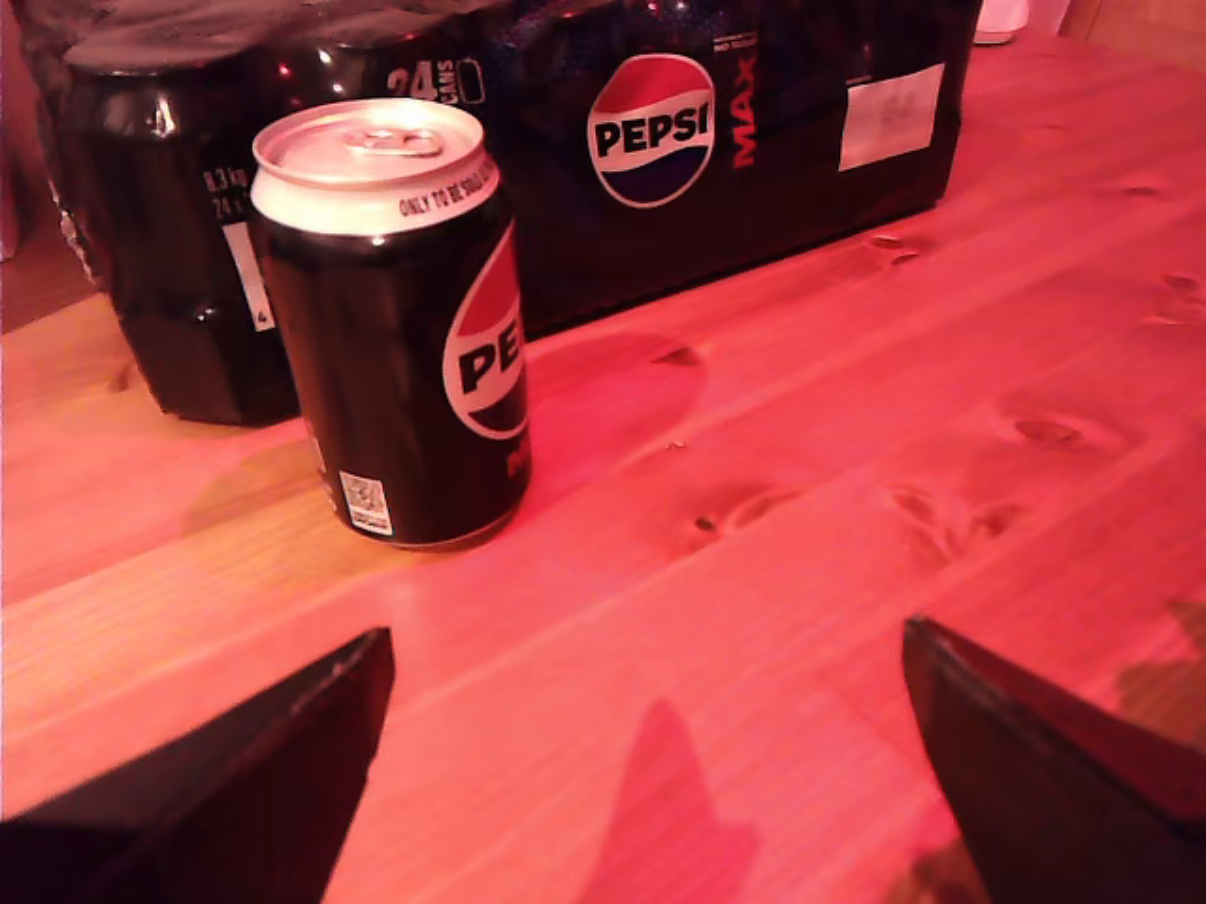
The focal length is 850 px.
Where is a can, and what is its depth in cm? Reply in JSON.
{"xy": [383, 230], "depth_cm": 19.1}
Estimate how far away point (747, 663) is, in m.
0.23
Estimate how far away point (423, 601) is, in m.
0.24
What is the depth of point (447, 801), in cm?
19.8
